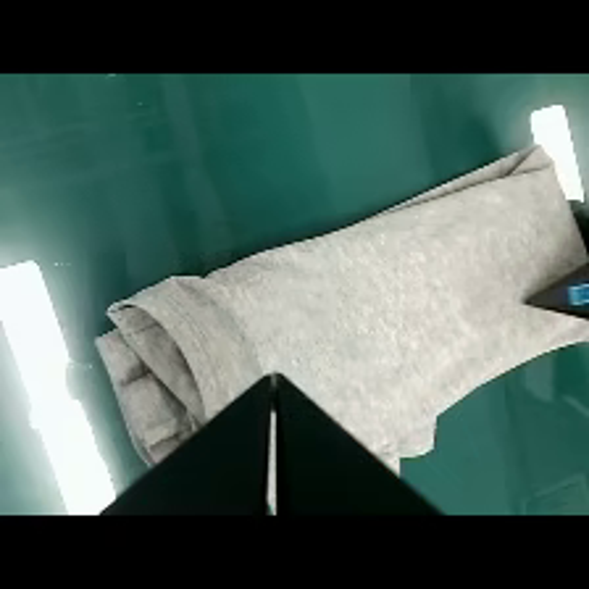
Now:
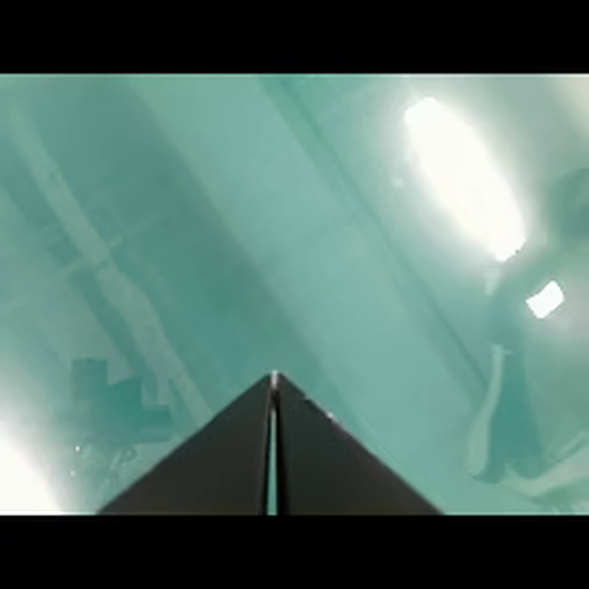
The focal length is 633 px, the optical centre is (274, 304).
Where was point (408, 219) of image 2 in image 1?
out of view
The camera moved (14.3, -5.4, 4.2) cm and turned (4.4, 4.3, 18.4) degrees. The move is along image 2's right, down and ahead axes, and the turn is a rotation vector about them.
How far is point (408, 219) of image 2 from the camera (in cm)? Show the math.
Match in image 1: out of view, so can't triangulate
Depth ≈ 47.3 cm
